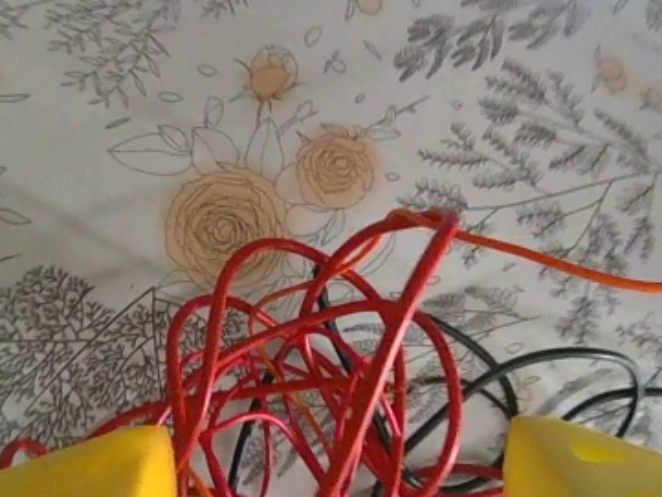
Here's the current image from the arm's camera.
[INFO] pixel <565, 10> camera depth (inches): 11
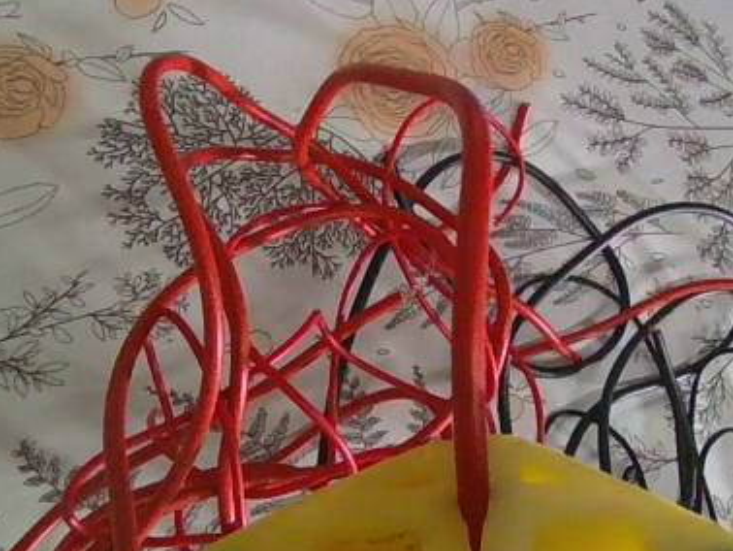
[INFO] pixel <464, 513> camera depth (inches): 3
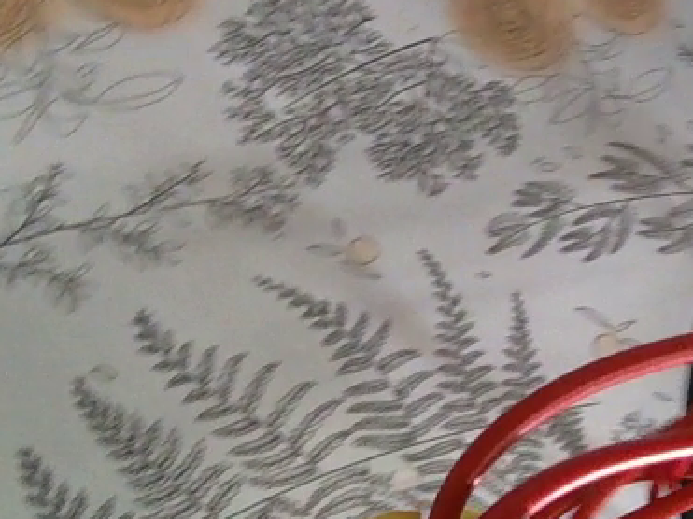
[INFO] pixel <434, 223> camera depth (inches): 8
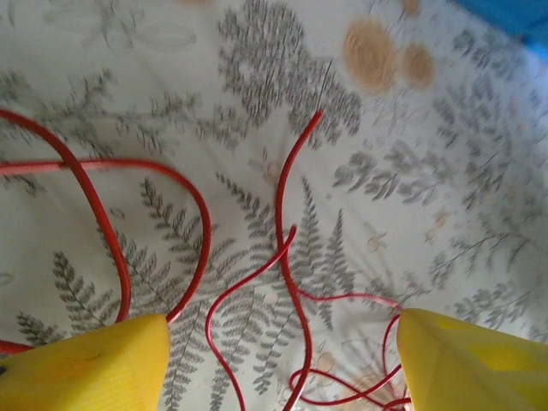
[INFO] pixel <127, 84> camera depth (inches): 5
